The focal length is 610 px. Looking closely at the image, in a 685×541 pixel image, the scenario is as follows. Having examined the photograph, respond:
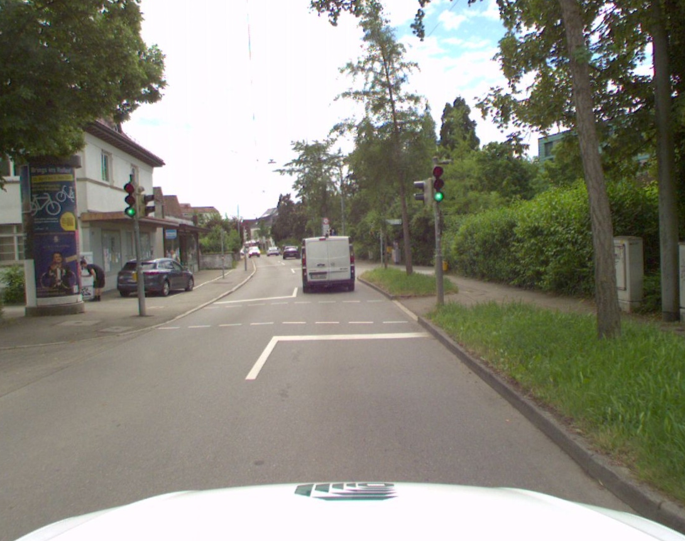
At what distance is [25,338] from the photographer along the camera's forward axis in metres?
11.5

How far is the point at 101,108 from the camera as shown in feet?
36.4

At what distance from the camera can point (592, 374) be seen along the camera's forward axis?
17.9 feet

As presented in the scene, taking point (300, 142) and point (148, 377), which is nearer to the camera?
point (148, 377)

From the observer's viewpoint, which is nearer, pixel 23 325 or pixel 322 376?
pixel 322 376

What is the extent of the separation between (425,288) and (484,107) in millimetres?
7978

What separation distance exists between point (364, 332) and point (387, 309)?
3.95 meters

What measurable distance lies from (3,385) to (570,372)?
6.72 metres

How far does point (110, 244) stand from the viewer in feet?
82.9

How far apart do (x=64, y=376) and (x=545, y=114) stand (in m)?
8.19

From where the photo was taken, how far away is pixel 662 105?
10476 mm

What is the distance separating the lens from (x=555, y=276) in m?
15.5

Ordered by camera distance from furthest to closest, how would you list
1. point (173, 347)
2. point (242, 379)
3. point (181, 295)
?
1. point (181, 295)
2. point (173, 347)
3. point (242, 379)

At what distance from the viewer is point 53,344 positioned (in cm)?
1107

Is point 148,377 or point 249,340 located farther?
point 249,340

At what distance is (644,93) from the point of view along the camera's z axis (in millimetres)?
10979

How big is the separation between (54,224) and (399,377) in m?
11.8

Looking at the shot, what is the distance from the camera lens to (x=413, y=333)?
10637 millimetres

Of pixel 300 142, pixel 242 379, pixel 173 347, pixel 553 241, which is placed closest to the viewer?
pixel 242 379

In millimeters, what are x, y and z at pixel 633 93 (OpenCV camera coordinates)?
(5369, -3230, 11198)

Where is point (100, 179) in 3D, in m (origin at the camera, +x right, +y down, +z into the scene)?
(-9.73, -3.63, 24.28)

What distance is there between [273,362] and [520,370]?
334cm

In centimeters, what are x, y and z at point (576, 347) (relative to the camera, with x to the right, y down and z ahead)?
(254, 83, 667)
